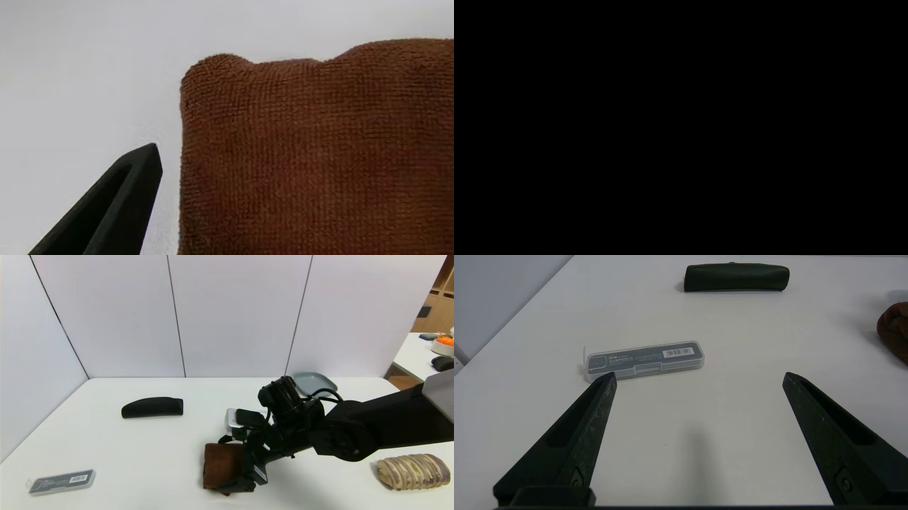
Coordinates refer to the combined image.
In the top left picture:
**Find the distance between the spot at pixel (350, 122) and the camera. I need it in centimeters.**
About 11.3 cm

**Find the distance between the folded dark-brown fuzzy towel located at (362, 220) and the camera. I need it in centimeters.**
About 10.4 cm

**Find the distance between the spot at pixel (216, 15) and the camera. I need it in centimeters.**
About 19.5 cm

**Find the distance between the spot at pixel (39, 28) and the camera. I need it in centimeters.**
About 20.4 cm

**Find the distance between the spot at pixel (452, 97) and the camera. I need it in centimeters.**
About 11.1 cm

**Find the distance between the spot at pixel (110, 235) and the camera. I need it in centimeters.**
About 9.0 cm

